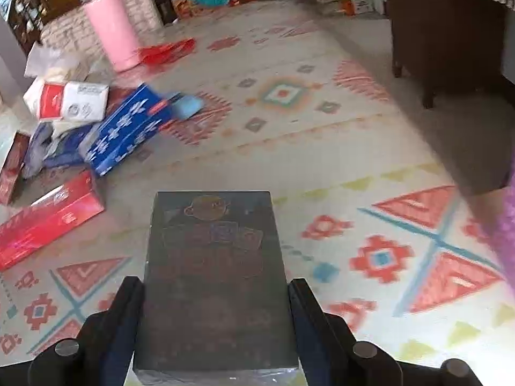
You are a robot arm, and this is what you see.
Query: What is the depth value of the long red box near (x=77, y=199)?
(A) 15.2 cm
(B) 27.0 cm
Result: B
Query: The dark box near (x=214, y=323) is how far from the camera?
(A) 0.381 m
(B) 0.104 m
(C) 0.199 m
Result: B
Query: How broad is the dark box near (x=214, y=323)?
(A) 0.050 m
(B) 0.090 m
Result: A
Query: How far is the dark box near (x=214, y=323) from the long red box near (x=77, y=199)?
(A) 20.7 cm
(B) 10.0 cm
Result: A
